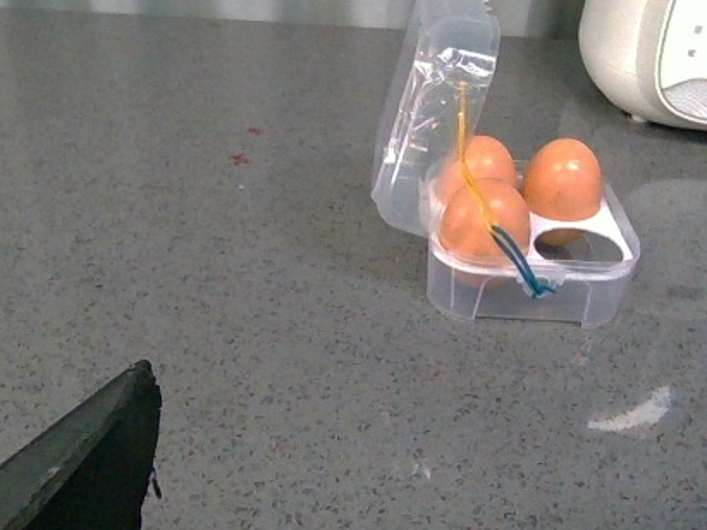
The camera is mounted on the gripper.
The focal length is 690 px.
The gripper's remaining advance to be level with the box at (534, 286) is 7.0 in.
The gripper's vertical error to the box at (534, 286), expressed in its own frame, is 3.9 in down.
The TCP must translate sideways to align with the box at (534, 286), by 2.4 in to the right.
